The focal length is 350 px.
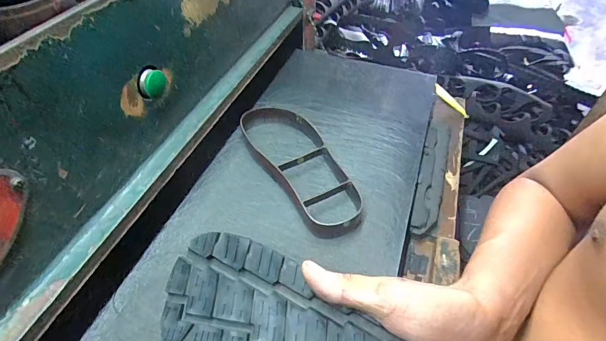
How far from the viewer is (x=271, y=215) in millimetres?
556

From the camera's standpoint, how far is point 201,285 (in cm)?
25.8

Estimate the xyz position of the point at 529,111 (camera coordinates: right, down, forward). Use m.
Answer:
(0.960, -0.249, 1.488)

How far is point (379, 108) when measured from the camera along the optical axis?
0.738 m

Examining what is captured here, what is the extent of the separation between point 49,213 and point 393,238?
0.433m

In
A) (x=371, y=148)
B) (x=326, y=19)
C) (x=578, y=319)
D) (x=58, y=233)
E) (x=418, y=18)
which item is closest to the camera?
(x=578, y=319)

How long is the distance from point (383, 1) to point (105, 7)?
7.398 feet

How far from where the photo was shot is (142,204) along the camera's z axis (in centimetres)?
45.9

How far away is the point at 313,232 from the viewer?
0.536m

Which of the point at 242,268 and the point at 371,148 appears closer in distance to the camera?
the point at 242,268

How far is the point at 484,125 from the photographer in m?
1.388

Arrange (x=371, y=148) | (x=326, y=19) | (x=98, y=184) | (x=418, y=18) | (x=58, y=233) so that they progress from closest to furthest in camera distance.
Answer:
(x=58, y=233), (x=98, y=184), (x=371, y=148), (x=326, y=19), (x=418, y=18)

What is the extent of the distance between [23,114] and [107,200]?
148 mm

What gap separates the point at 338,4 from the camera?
5.921ft

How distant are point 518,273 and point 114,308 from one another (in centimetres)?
45.6

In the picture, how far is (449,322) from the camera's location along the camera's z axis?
8.19 inches

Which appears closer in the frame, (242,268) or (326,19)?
(242,268)

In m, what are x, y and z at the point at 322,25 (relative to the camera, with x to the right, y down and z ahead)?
(0.097, -0.710, 1.712)

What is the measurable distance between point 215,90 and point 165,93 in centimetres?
12.0

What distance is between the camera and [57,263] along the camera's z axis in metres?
0.390

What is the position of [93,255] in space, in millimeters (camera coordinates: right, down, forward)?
(-240, 97, 401)

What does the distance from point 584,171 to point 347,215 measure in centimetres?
31.1

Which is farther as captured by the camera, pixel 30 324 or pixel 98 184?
pixel 98 184
